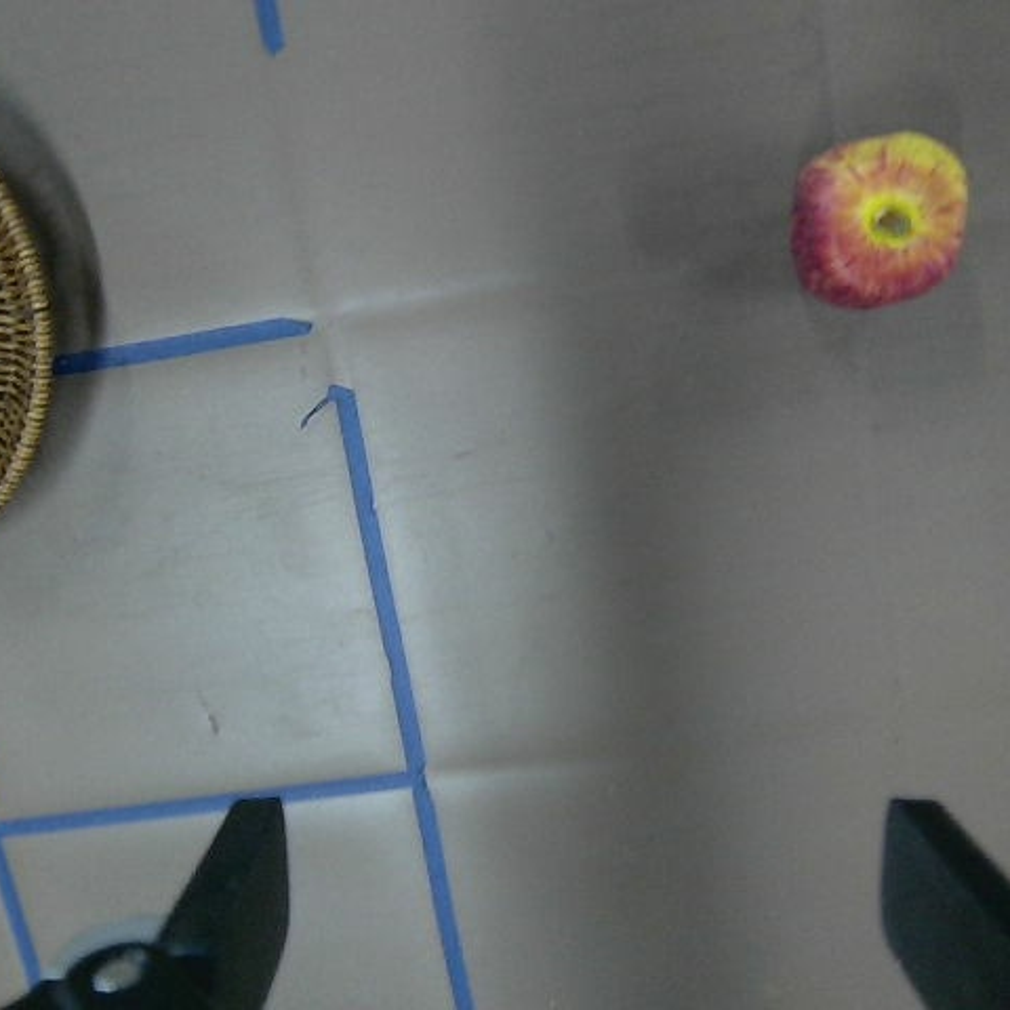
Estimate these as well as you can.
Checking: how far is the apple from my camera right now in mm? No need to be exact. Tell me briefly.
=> About 371 mm.
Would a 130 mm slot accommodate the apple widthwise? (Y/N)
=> Y
